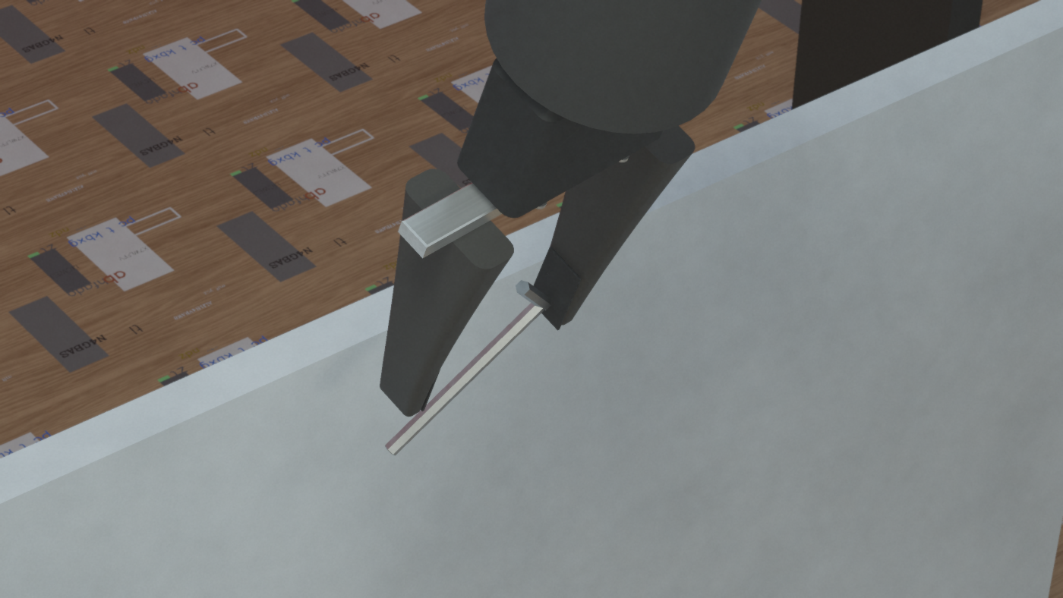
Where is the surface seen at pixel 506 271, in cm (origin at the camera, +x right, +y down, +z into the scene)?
(-0.9, -1.0, 111.7)

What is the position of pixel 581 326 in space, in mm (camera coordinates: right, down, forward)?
(19, 11, 1159)

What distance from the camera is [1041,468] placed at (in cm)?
143.9

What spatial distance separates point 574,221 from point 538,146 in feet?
0.368

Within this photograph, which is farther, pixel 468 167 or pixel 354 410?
pixel 354 410

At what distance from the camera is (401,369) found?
36.48 inches

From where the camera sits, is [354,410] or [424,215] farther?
[354,410]

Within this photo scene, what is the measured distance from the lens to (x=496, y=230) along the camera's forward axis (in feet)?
2.860

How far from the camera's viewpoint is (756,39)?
296.4cm

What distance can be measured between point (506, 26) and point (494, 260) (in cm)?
7.7

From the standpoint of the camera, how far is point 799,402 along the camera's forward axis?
128.0 centimetres

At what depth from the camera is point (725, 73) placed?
833 millimetres

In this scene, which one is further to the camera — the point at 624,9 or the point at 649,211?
the point at 649,211

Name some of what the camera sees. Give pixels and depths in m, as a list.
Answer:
- hex key (474, 366): 0.972 m

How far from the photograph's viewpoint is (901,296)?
4.224 ft

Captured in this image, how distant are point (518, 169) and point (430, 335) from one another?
0.247 feet

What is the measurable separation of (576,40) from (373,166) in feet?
6.502

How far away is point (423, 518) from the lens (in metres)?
1.158
